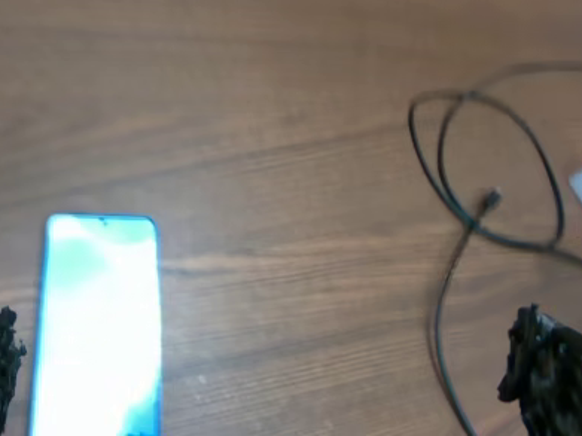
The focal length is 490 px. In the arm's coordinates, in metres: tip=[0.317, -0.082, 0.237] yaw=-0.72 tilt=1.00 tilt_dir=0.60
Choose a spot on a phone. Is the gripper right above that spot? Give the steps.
Phone: at (96, 378)
Going straight down, the gripper lands at: (102, 397)
Gap right in the image ≈ -0.006 m
Gap up in the image ≈ 0.011 m
Image right, in the arm's axes = (cos(yaw), sin(yaw)) = (cos(-0.72), sin(-0.72)) = (0.752, -0.659)
Image up, in the arm's axes = (-sin(yaw), cos(yaw)) = (0.659, 0.752)
Move = gap right × image right + gap up × image up = -0.006 × (0.752, -0.659) + 0.011 × (0.659, 0.752) = (0.003, 0.012) m
Goal = tip + move = (0.317, -0.082) + (0.003, 0.012) = (0.320, -0.070) m
Length of the move = √(0.003² + 0.012²) = 0.012 m
Lined up (within 0.02 m)? 0.012 < 0.02, so yes
